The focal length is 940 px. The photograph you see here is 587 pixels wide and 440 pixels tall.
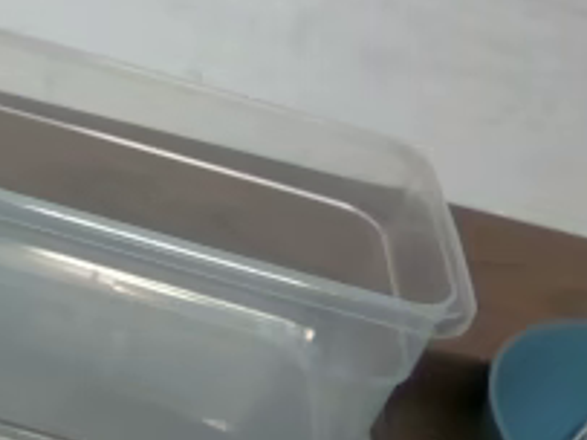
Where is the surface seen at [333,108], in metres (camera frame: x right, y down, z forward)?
(0.022, -0.071, 0.626)

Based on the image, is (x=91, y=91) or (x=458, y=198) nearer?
(x=91, y=91)

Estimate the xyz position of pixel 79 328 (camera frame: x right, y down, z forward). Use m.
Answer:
(-0.072, 0.037, 0.310)

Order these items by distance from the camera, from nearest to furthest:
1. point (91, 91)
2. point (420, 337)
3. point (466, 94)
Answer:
point (420, 337)
point (91, 91)
point (466, 94)

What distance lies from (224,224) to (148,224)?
3.4 cm

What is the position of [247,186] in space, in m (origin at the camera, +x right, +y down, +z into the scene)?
(-0.022, -0.014, 0.416)

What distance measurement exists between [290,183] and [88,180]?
0.297 feet

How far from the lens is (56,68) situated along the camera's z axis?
0.398 m

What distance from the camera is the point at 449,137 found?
0.644 metres

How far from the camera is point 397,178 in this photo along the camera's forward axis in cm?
39.6

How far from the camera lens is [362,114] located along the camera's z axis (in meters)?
0.630

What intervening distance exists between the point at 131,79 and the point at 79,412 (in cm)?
14.8

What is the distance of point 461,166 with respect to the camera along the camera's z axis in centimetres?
65.4

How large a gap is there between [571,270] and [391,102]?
0.494 feet

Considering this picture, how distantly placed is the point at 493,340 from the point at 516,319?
3.4cm

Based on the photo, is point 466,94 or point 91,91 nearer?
point 91,91

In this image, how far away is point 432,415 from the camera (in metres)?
0.435

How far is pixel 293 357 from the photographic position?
1.030 feet

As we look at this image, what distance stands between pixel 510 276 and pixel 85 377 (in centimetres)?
33.7

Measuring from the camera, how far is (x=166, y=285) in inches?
11.75

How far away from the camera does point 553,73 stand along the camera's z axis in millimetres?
629

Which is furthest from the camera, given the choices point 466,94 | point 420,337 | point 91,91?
point 466,94

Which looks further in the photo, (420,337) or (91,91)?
(91,91)
